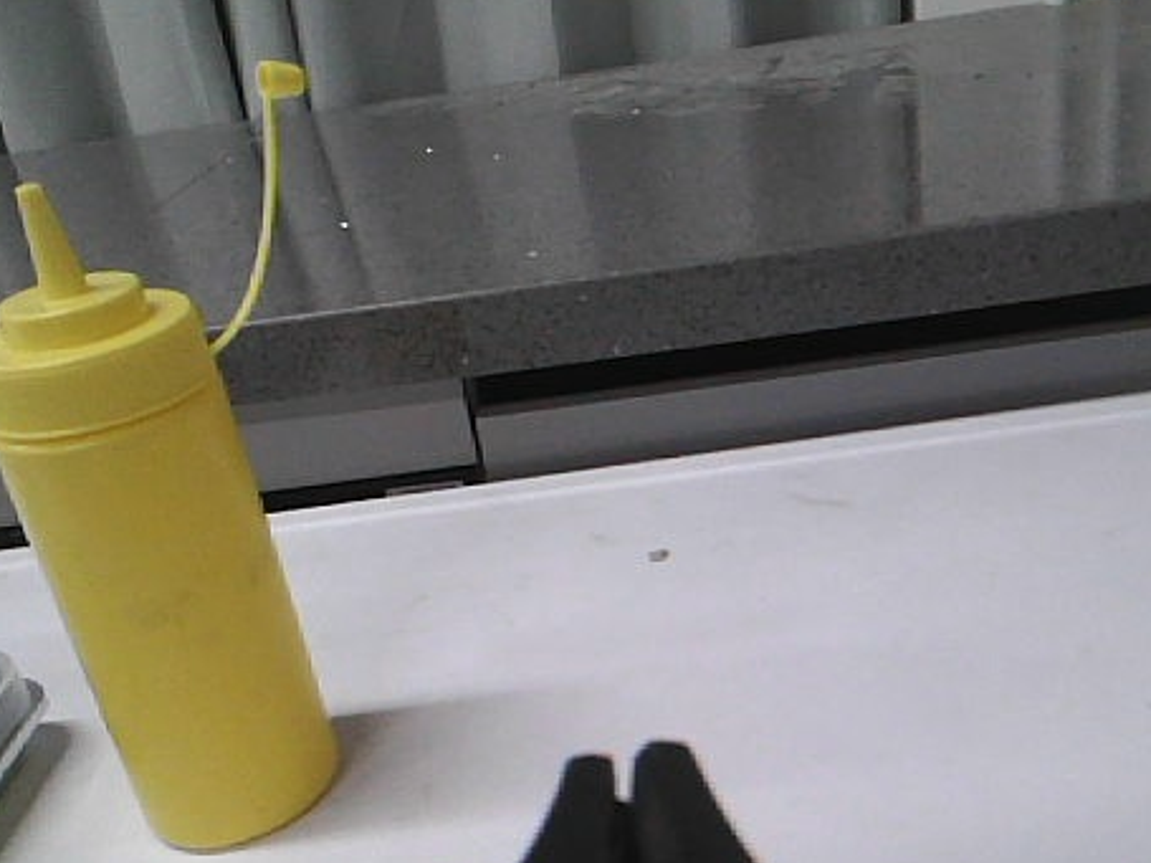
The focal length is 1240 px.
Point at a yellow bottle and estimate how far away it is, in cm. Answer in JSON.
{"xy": [115, 441], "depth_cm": 32.4}
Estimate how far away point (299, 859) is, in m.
0.386
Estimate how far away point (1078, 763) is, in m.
0.376
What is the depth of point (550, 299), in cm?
55.4
